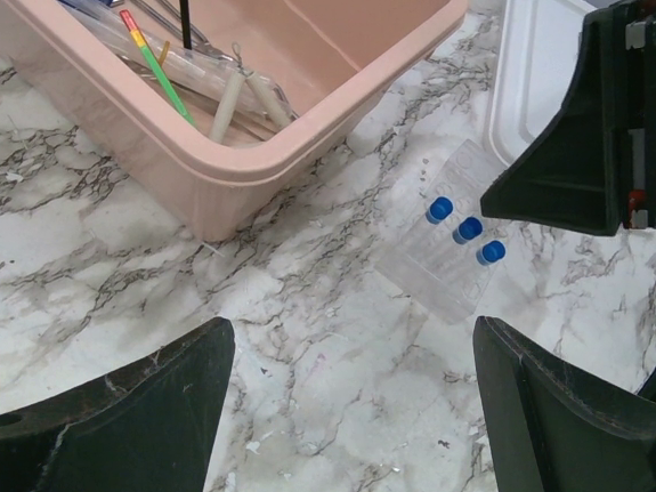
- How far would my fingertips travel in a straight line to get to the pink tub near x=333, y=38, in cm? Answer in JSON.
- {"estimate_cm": 29.8}
